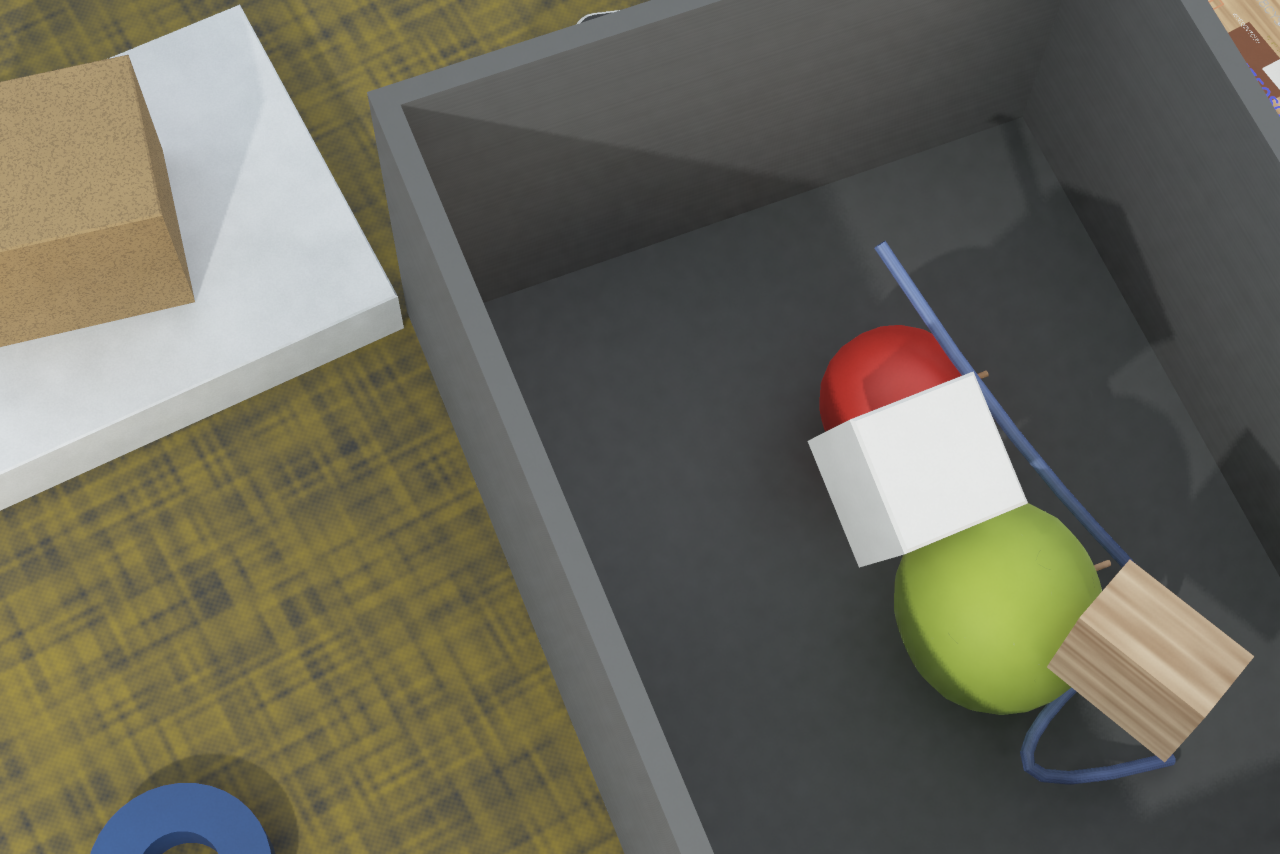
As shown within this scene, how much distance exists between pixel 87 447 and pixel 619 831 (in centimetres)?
26.7

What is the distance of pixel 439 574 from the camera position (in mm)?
846

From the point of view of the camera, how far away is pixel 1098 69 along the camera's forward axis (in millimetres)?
848

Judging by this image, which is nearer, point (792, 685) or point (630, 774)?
point (630, 774)

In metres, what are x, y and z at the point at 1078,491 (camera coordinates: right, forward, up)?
(0.182, 0.863, -0.027)

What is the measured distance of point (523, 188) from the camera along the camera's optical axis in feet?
2.700

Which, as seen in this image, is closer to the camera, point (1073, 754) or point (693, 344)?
point (1073, 754)

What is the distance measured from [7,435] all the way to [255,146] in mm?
163

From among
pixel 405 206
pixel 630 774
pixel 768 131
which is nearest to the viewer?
pixel 630 774

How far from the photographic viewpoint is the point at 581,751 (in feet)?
2.681

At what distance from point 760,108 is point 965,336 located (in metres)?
0.138

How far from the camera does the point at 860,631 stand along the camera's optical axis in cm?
83.6

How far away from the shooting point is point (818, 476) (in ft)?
2.834

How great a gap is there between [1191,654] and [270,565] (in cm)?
36.6

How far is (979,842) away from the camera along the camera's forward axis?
2.631 feet

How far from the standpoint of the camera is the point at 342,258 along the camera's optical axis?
871 millimetres

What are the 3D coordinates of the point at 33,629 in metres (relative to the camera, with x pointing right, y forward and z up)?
(-0.243, 0.834, -0.081)
